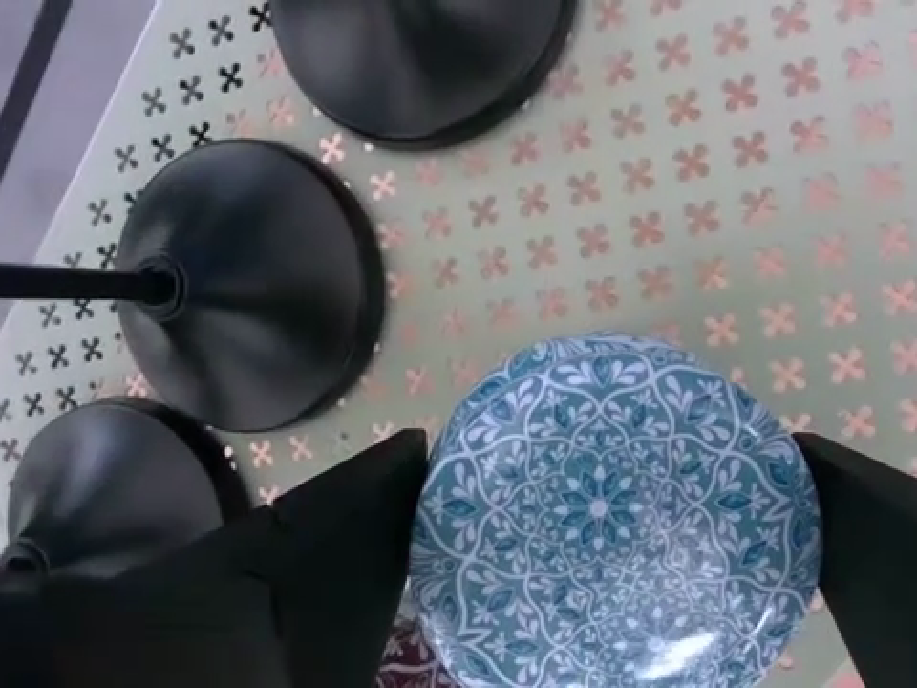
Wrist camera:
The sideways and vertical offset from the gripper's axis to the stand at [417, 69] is 1.4 inches left and 2.6 inches up.
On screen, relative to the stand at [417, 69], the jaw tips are lower.
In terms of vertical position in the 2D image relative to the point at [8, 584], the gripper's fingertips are further up.
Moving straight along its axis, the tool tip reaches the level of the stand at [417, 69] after 1.6 inches.
